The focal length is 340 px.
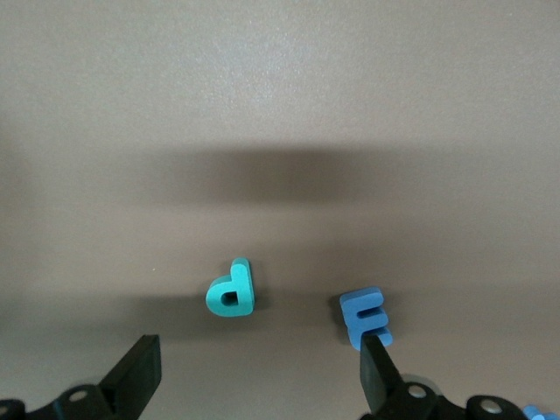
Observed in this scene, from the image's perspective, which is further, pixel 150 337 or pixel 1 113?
pixel 1 113

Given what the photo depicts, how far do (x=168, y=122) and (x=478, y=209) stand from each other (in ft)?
0.553

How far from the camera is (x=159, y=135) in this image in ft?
0.553

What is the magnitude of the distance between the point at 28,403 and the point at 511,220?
0.307 m

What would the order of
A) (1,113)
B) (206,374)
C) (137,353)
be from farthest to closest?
1. (206,374)
2. (1,113)
3. (137,353)

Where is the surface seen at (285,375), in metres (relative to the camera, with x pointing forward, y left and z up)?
(0.209, -0.002, -0.100)

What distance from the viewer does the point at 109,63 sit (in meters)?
0.159

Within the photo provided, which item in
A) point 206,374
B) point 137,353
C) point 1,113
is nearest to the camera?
point 137,353

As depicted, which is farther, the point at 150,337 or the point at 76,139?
the point at 76,139

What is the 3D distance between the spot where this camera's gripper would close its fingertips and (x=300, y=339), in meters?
0.045

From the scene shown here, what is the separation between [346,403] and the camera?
0.707ft

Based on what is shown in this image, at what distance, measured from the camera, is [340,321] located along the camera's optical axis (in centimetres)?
19.9

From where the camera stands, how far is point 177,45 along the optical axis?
158 millimetres

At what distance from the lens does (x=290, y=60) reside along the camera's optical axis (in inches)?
6.33

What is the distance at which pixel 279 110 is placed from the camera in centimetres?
16.7

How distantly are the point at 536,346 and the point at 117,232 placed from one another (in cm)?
25.7

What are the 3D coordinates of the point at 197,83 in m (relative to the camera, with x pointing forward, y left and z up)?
(0.163, 0.041, 0.063)

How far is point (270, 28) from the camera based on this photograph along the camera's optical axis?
0.157 metres

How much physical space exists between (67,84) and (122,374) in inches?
5.32

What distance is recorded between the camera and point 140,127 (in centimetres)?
16.7

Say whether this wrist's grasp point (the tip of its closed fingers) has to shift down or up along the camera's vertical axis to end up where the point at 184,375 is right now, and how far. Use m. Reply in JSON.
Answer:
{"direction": "down", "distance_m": 0.037}

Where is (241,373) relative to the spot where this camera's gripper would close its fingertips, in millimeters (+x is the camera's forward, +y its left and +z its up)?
(43, 15, -36)

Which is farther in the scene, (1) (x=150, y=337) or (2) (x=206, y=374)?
(2) (x=206, y=374)

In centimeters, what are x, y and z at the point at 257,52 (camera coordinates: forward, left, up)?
(15.9, 1.2, 7.6)

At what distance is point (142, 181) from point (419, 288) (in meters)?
0.164

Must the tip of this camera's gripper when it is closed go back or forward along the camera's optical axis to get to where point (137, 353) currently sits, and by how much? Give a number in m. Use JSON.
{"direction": "back", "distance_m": 0.034}

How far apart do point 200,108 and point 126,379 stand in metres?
0.121
